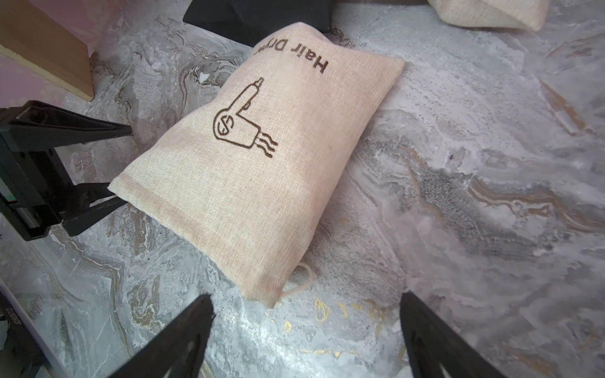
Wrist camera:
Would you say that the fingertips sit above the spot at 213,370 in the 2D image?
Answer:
yes
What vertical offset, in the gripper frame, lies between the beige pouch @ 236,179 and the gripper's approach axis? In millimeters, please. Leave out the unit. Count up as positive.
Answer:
17
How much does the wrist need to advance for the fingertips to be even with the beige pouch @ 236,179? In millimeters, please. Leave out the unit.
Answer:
89
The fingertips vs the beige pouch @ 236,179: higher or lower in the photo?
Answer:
lower
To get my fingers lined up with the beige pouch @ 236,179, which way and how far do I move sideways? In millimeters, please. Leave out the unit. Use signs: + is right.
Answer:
-54
